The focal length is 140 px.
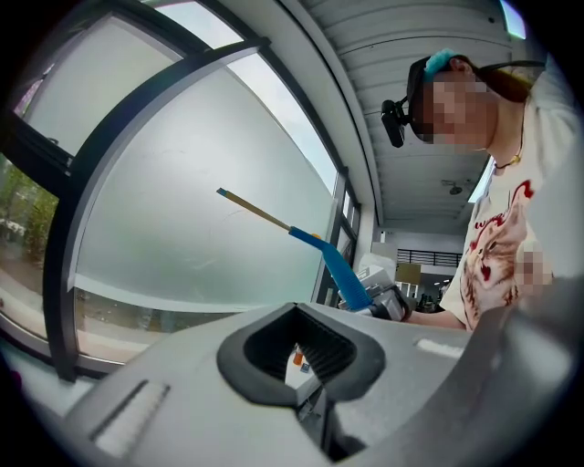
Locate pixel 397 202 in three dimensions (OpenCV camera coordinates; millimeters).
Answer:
(2128, -658, 2389)

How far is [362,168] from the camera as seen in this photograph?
1644 mm

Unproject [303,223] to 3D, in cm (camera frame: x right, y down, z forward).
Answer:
(8.1, -9.2, 113.4)

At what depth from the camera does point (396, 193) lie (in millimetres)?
2174

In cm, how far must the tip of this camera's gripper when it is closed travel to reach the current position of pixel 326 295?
143.1

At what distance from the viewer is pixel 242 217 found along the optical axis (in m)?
0.694

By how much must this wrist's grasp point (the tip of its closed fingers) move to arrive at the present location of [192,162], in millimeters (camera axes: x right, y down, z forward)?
(-442, -365, 364)

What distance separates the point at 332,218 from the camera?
154.2 cm

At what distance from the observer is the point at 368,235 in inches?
84.60

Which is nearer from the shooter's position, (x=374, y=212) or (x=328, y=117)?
(x=328, y=117)

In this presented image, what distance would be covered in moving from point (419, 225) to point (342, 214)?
2604 millimetres

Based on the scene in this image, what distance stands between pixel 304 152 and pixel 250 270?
110.8 cm

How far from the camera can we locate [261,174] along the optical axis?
77.1cm

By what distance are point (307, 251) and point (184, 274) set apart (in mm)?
941

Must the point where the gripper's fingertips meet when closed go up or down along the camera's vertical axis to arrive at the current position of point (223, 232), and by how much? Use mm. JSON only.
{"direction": "up", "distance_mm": 67}

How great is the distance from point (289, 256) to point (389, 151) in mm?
1941

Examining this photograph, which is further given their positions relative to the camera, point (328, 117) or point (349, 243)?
point (349, 243)

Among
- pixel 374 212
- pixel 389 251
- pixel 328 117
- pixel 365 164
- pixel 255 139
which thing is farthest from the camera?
pixel 374 212

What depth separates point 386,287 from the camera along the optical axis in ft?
0.639

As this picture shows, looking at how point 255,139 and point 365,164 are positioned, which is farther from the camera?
point 365,164

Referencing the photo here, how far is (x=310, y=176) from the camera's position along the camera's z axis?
3.894 feet

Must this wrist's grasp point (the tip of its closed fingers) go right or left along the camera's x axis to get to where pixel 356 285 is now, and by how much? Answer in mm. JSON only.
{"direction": "right", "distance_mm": 88}

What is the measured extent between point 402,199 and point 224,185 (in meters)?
3.003

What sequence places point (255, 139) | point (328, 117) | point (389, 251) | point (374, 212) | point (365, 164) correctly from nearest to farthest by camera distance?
point (255, 139) → point (328, 117) → point (365, 164) → point (389, 251) → point (374, 212)

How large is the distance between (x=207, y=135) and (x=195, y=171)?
197 millimetres

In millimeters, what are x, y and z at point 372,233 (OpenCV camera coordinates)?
(1353, -32, 2160)

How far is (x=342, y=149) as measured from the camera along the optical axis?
1.467 m
